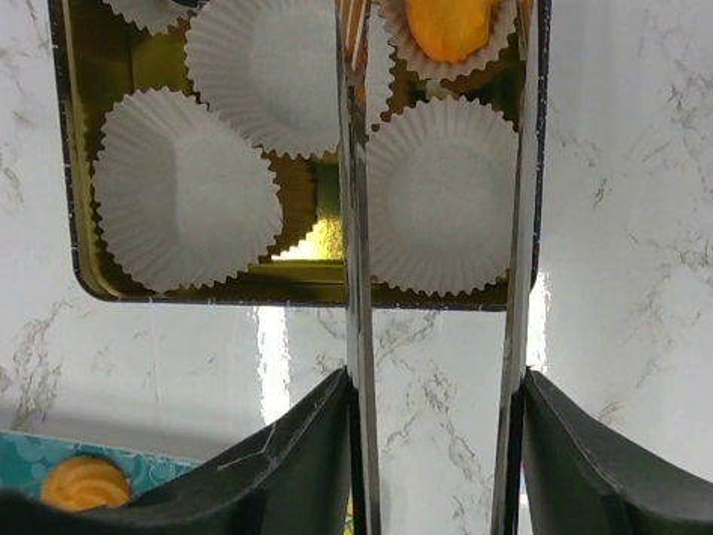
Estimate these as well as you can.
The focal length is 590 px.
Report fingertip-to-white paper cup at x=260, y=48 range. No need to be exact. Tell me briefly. Something like 15 cm.
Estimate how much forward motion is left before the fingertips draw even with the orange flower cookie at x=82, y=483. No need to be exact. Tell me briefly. Close to 3 cm.
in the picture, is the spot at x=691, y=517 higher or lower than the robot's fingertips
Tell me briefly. In the picture, the spot at x=691, y=517 appears lower than the robot's fingertips.
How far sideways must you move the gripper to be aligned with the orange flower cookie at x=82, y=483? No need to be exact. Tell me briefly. Should be 17 cm left.
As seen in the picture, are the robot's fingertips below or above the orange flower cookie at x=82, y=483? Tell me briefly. In the picture, the robot's fingertips are above the orange flower cookie at x=82, y=483.
